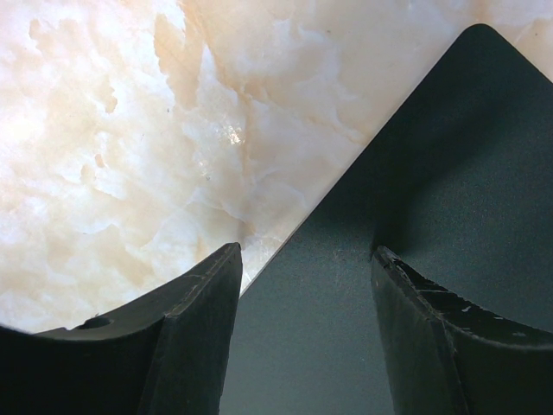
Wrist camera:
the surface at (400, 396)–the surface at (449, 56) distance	10.5 centimeters
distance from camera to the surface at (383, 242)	14.8 centimeters
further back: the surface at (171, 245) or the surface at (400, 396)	the surface at (171, 245)
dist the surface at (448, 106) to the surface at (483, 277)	7.4 centimeters
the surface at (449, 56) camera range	11.6 centimeters
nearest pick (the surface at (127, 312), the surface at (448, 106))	the surface at (127, 312)
